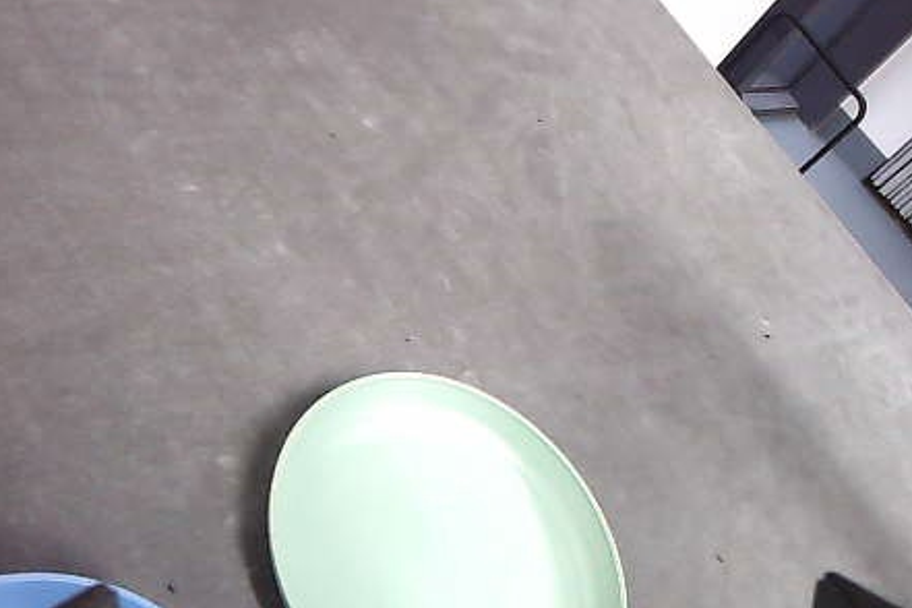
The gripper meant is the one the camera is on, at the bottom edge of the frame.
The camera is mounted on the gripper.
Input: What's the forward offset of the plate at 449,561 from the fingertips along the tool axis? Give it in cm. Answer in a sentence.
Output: To be level with the plate at 449,561, the gripper must still advance 30.3 cm.
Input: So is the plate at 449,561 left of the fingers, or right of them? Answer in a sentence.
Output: To line up with the plate at 449,561, the gripper must shift left.
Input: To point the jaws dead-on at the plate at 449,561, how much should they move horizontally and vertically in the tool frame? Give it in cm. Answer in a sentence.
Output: In the end effector's frame, pointing the fingers straight at the plate at 449,561 calls for a shift of 1.1 cm left and 17.9 cm down.
